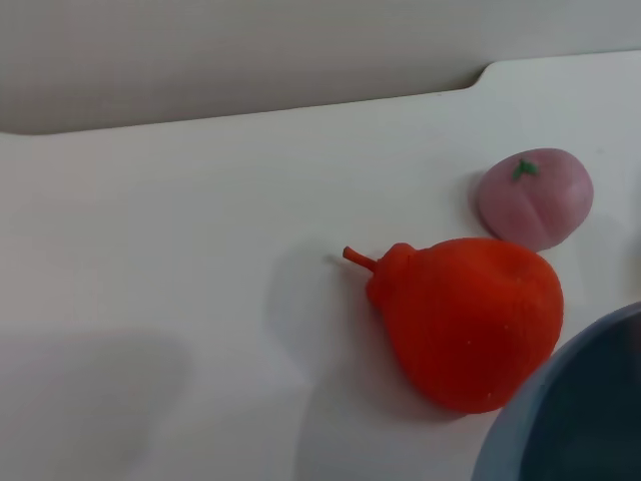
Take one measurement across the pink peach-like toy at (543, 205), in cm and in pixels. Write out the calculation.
True span ≈ 6.0 cm
Edge pixels: (500, 162), (570, 233)
Apparent span = sqrt((570 - 500)^2 + (233 - 162)^2) = 100 px
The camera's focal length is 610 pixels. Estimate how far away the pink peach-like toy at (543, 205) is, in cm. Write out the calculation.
Distance from the camera = focal length * true span / apparent span = 610 * 6.0 / 100 = 36.6 cm
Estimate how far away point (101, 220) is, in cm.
28.5
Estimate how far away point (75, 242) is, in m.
0.274
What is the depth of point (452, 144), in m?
0.415
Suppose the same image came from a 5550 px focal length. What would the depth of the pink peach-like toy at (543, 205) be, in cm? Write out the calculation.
Distance from the camera = focal length * true span / apparent span = 5550 * 6.0 / 100 = 333.0 cm
